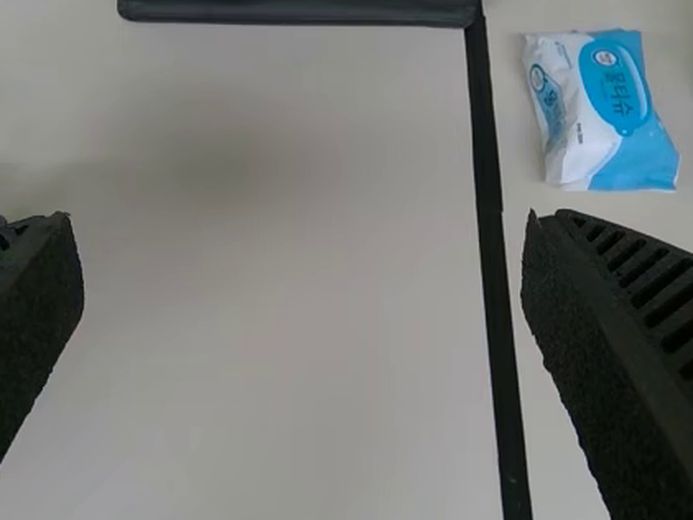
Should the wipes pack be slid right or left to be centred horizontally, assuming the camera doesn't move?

Left.

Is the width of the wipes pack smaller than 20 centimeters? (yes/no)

Yes.

